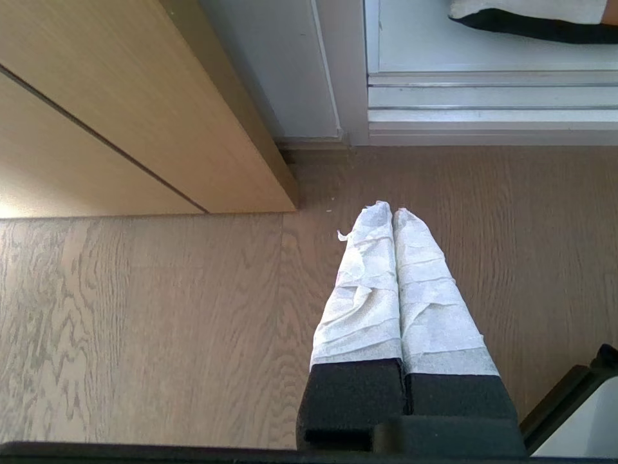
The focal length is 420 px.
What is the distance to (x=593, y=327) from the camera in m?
0.64

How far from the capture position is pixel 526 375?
0.63 m

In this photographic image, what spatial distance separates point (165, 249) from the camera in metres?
0.78

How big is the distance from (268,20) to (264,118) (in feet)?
0.71

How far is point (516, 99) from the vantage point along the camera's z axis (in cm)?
66.8

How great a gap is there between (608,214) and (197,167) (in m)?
0.67

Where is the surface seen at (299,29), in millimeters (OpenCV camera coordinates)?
(-9, -217, 455)

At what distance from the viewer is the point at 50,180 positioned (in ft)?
2.03

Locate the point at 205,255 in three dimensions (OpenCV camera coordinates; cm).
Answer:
(-18.3, 4.2, 77.0)

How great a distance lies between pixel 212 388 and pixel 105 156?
40.6 cm

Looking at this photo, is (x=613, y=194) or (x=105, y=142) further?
(x=613, y=194)

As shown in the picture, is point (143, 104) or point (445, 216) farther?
point (445, 216)

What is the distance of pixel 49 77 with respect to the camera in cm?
36.2

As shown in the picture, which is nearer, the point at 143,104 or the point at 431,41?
the point at 143,104

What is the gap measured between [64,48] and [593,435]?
556mm

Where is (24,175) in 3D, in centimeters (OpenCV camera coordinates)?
(-38.0, -7.5, 59.9)

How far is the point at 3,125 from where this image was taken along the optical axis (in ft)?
1.50

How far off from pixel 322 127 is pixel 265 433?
19.80 inches

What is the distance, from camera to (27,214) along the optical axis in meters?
0.80

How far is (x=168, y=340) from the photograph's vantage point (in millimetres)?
743

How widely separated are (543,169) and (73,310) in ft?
2.88
